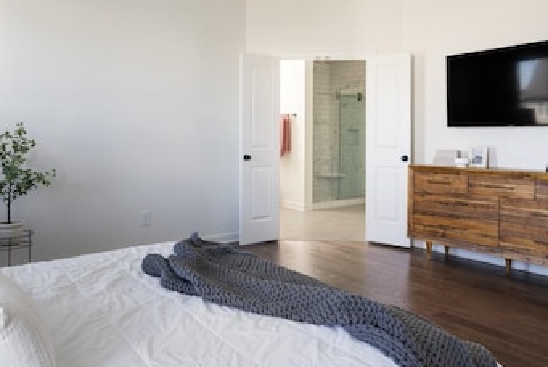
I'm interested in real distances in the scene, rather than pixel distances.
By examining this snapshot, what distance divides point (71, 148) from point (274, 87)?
214 centimetres

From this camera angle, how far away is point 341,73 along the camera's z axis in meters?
7.71

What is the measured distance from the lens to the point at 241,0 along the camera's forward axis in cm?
484

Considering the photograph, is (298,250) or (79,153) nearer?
(79,153)

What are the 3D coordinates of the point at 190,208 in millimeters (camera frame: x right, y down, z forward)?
(-827, 238, 4659)

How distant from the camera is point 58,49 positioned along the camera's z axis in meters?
3.75

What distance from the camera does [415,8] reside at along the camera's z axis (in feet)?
15.2

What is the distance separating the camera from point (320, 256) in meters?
4.40

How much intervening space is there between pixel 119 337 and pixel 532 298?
2.92 metres

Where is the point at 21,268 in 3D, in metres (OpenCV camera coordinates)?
(-1.08, 0.36, 2.05)

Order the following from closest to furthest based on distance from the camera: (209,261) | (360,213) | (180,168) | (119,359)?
(119,359), (209,261), (180,168), (360,213)

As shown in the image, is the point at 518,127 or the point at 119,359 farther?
the point at 518,127

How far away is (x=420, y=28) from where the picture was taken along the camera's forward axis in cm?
462

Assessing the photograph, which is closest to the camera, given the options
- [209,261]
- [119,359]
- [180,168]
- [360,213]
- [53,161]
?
[119,359]

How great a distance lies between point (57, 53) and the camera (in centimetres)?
374

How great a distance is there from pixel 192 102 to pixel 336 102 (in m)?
3.78

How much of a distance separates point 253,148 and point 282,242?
3.47 ft

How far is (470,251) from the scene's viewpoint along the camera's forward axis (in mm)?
4280

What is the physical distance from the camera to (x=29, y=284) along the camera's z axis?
6.00ft

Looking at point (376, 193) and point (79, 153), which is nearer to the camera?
point (79, 153)

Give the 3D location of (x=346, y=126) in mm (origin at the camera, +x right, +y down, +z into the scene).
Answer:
(1228, -976, 7742)

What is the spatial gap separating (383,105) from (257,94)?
52.2 inches

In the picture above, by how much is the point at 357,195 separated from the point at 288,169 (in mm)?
1327
